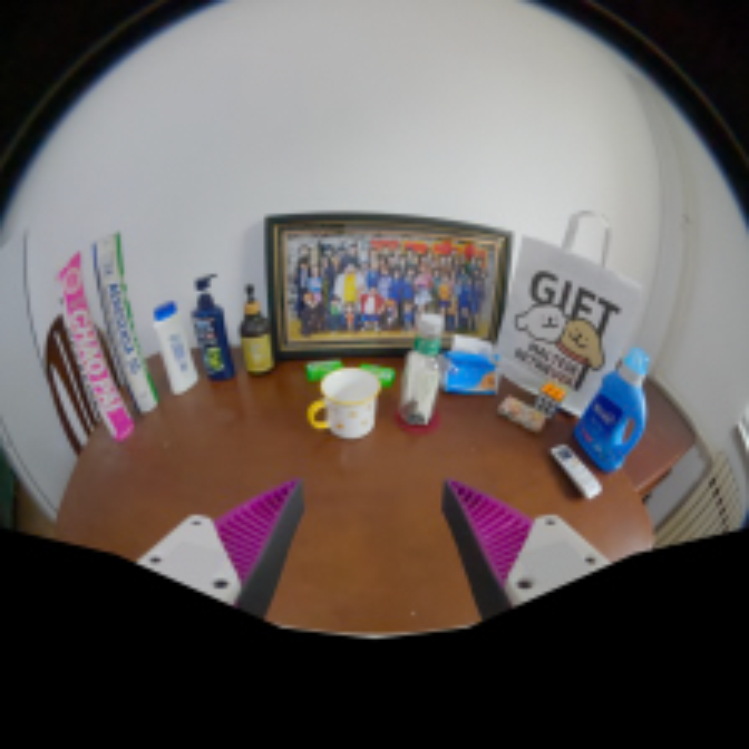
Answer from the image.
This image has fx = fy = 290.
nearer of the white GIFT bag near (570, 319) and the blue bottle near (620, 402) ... blue bottle
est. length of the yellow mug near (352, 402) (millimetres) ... 116
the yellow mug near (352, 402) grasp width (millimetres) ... 79
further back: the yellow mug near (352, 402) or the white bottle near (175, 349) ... white bottle
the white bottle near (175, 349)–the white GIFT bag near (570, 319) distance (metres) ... 0.835
